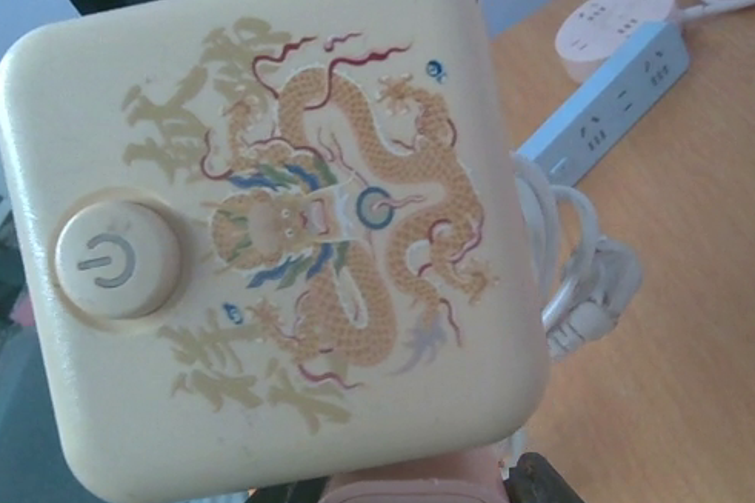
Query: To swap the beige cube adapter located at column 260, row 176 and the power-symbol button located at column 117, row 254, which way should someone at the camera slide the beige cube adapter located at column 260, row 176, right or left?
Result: Left.
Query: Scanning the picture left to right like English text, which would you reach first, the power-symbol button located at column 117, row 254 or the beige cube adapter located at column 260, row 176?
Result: The power-symbol button.
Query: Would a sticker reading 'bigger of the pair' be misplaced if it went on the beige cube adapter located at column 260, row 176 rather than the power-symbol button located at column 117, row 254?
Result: No.
